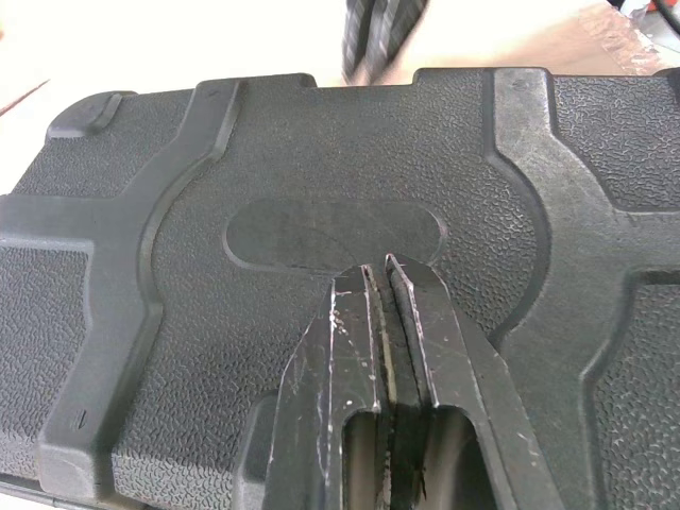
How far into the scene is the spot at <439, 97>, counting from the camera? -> 15 centimetres
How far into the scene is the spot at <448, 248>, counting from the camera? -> 12 centimetres
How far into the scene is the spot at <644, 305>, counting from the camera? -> 10 centimetres
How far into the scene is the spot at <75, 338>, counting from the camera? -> 12 centimetres
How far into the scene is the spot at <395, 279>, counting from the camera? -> 9 centimetres
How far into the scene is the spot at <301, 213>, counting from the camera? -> 14 centimetres
